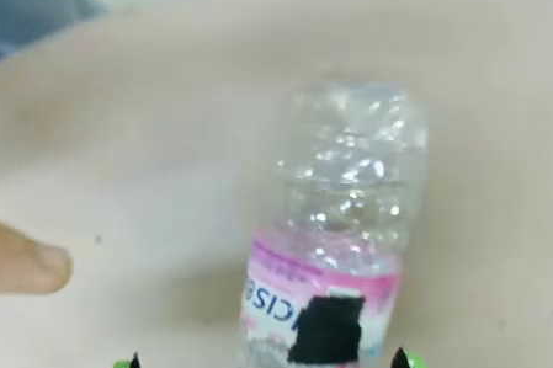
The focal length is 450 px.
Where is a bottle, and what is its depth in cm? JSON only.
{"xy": [329, 324], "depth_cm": 13.6}
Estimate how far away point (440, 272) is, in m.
0.184
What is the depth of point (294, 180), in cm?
14.5
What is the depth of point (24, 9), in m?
0.406
